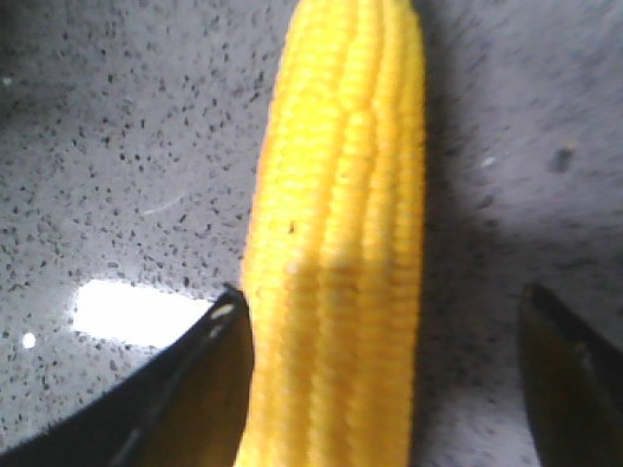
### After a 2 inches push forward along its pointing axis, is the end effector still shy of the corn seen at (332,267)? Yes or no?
No

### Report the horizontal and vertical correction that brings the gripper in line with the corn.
0.5 inches to the left / 0.0 inches up

